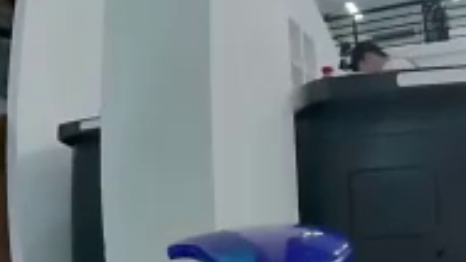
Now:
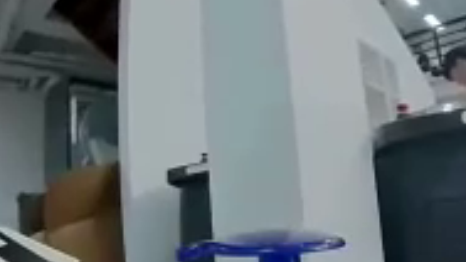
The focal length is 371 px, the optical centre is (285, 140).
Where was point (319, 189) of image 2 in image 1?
[231, 143]
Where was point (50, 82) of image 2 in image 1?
out of view
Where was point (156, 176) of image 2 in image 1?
[47, 133]
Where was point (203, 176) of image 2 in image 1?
[95, 133]
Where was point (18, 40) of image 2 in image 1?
out of view
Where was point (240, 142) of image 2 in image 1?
[140, 82]
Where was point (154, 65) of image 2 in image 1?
[55, 9]
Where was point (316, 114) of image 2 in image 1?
[235, 56]
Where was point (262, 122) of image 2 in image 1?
[168, 59]
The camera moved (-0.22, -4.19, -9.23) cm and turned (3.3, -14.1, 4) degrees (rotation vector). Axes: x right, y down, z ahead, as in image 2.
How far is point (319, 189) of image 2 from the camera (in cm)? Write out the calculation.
In image 1: (231, 143)
Lens distortion: small
Without the rotation = (231, 143) rotated by (-3.3, 14.1, -4) degrees = (324, 165)
Parallax in y = 165 − 189 = -24 px
Pixels from centre = 165 − 140 = 25 px
Depth = (focal length × move down − pixels from centre × move ahead) ÷ parallax = (371 × (-4.19) − 25 × (-9.23)) ÷ (-24) = (-1554.49 − (-230.75)) ÷ (-24) = -1323.74 ÷ (-24) = 55.2 cm
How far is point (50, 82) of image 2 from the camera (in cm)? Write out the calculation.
In image 1: out of view, so can't triangulate
Estimated depth ≈ 332.2 cm
